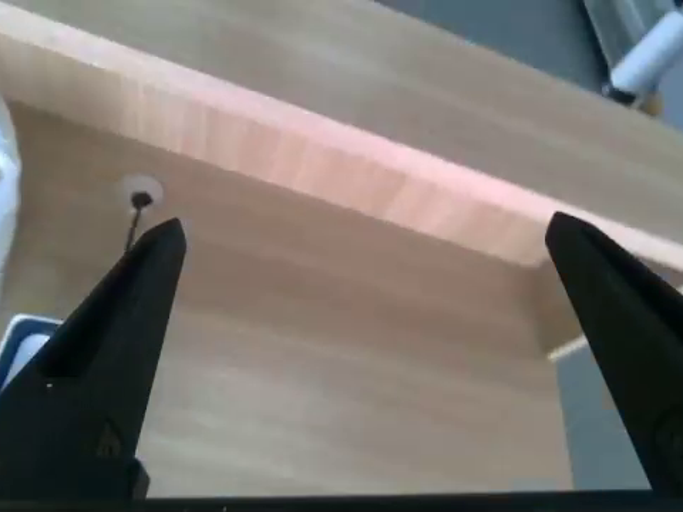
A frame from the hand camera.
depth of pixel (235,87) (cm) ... 36.2
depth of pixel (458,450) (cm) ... 53.9
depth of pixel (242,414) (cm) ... 46.9
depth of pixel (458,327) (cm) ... 62.4
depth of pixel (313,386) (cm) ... 51.1
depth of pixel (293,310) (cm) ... 54.5
